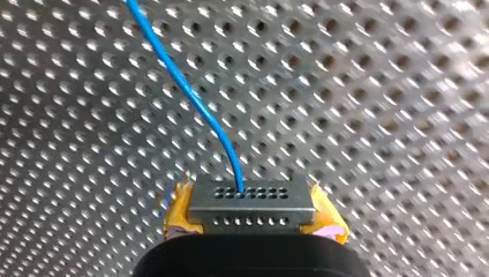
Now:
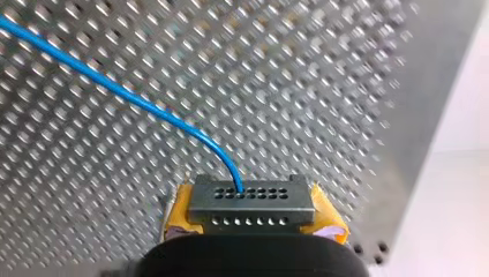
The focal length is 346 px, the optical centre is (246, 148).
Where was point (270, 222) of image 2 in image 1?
moved
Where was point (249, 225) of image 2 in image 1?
moved
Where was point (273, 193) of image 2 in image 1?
on the gripper
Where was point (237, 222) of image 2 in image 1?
moved
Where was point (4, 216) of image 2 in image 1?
out of view
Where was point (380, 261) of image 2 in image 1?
out of view
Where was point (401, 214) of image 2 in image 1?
out of view
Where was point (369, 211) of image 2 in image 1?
out of view
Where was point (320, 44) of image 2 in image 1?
out of view
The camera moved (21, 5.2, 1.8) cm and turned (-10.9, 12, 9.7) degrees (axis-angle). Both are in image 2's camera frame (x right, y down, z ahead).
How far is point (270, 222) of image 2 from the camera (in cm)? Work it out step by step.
In image 1: it moved, so can't triangulate
Depth ~ 11.5 cm
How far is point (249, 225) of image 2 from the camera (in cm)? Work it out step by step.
In image 1: it moved, so can't triangulate
Depth ~ 11.4 cm
